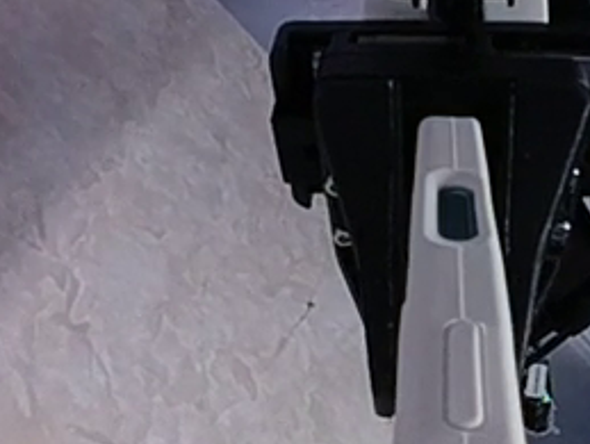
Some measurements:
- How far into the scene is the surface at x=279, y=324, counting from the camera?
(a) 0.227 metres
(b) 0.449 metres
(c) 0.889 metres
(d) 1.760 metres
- b
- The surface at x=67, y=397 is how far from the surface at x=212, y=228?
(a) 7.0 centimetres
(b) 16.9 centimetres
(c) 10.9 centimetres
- b
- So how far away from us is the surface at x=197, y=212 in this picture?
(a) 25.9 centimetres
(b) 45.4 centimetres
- b
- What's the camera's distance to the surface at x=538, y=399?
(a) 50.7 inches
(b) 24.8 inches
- b
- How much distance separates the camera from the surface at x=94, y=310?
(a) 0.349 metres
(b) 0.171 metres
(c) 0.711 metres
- a
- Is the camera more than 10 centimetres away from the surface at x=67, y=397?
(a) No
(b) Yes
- b
